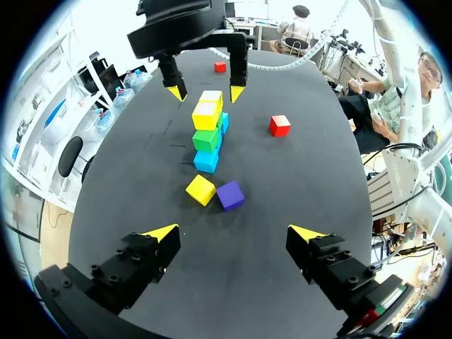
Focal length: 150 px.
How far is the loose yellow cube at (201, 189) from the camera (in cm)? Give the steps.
Actual size ≈ 3.3 cm
Edges: (194, 199), (208, 181)
Apparent size = √((208 − 194)² + (199 − 181)²) = 23 px
Distance = focal length × actual size / apparent size = 150 × 3.3 / 23 = 21.5 cm
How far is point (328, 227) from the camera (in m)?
0.20
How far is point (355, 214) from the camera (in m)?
0.20
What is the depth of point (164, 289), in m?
0.16
